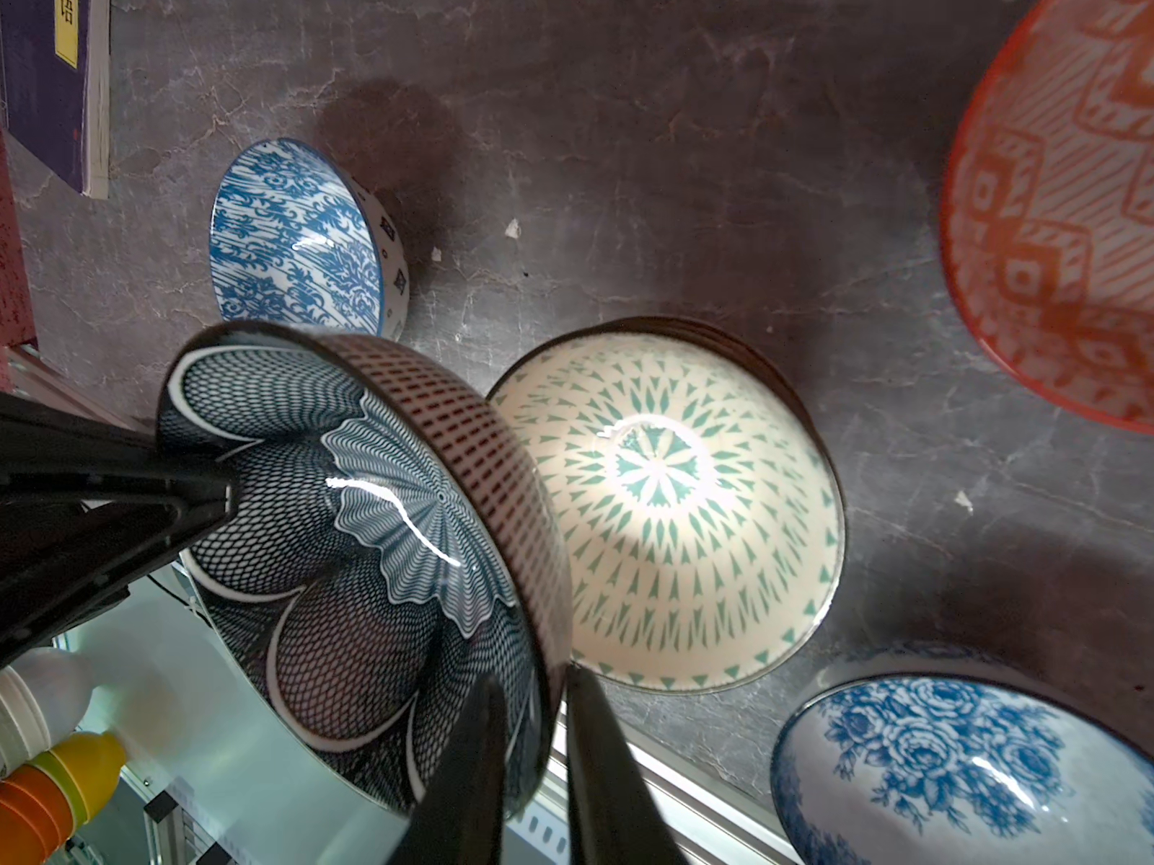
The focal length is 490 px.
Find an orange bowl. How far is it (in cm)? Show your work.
Location: (24, 779)
Endpoints: (17, 770), (74, 827)
Span in the image = sqrt((74 - 17)^2 + (827 - 770)^2) = 81 px
Real span ≈ 9.5 cm
Depth = focal length * real span / span in the image = 490 * 9.5 / 81 = 57.5 cm
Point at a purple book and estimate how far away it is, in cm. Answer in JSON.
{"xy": [53, 34], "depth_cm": 33.9}
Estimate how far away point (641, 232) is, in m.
0.22
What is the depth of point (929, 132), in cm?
16.7
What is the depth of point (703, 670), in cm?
15.8
